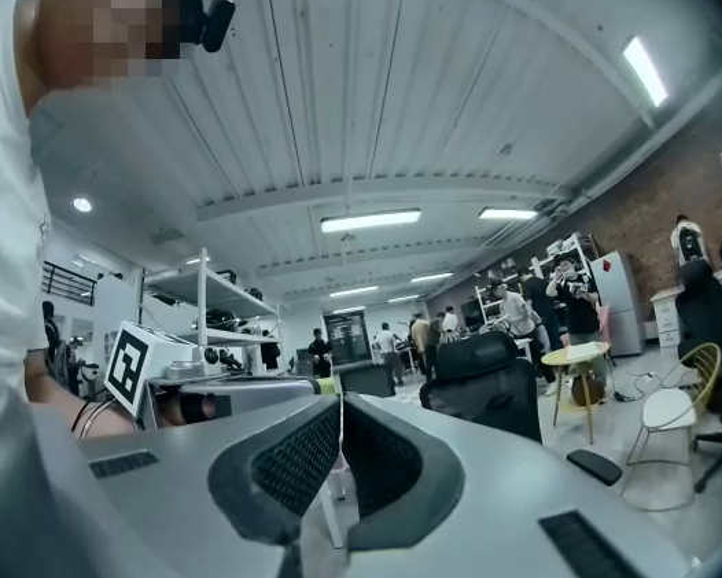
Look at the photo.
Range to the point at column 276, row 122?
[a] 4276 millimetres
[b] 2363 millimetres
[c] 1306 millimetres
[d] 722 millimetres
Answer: [c] 1306 millimetres
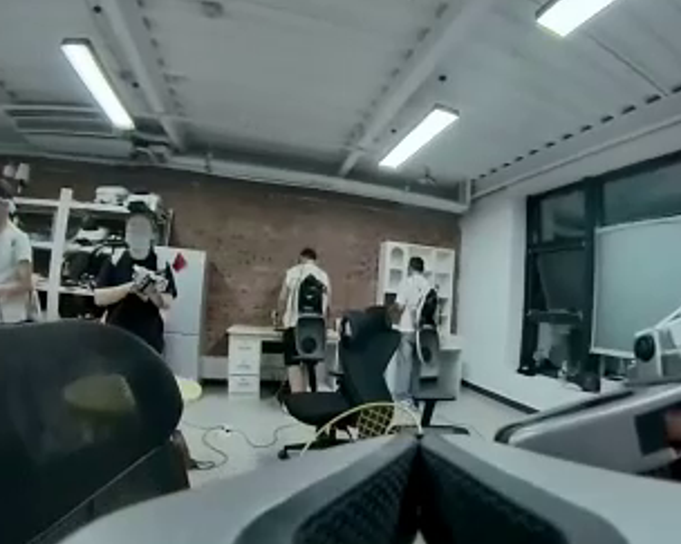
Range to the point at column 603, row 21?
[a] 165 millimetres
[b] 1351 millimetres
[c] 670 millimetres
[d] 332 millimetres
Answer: [b] 1351 millimetres
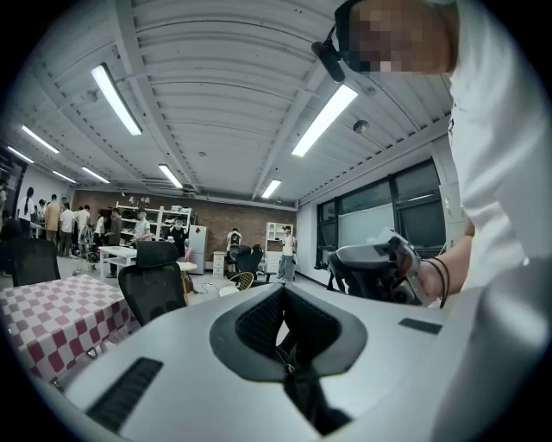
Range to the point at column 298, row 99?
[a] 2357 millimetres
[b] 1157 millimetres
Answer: [b] 1157 millimetres
